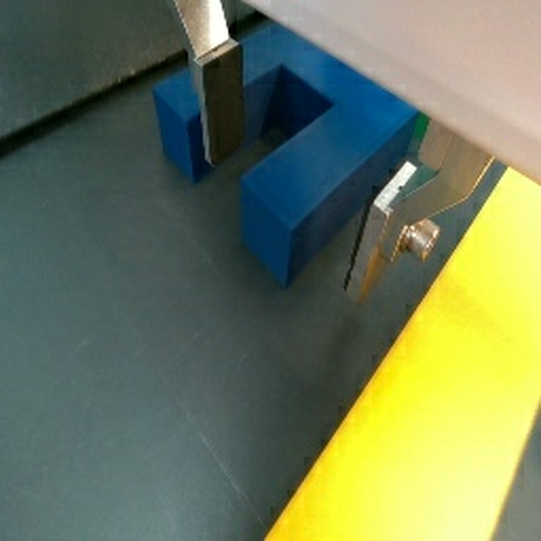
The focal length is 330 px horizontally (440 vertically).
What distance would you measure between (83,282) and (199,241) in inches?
2.13

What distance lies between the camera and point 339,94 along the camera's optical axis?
17.3 cm

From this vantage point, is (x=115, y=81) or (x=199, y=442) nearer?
(x=199, y=442)

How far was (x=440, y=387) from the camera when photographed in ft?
0.304

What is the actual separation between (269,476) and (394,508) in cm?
4.8

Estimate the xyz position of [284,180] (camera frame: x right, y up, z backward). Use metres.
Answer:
(0.009, 0.029, -0.140)

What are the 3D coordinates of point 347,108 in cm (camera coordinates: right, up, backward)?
(4.2, 6.2, -16.7)

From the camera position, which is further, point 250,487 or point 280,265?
point 280,265

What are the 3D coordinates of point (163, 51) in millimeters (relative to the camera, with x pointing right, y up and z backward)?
(-69, 114, -225)

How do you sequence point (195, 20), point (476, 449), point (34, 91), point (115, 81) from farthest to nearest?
1. point (115, 81)
2. point (34, 91)
3. point (195, 20)
4. point (476, 449)

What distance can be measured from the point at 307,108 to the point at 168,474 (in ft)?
0.496

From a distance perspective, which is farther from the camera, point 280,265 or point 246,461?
point 280,265

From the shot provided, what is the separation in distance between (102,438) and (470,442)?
11.7 cm

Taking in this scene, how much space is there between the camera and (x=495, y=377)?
0.095 metres

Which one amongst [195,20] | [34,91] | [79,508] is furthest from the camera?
[34,91]

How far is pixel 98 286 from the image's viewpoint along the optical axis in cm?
14.8

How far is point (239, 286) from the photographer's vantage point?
0.495 ft

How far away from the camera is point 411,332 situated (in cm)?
10.1

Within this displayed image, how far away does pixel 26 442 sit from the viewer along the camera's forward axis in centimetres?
11.7

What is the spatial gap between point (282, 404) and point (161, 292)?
0.065m

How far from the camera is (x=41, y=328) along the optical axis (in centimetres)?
13.7

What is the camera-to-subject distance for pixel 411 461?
83mm
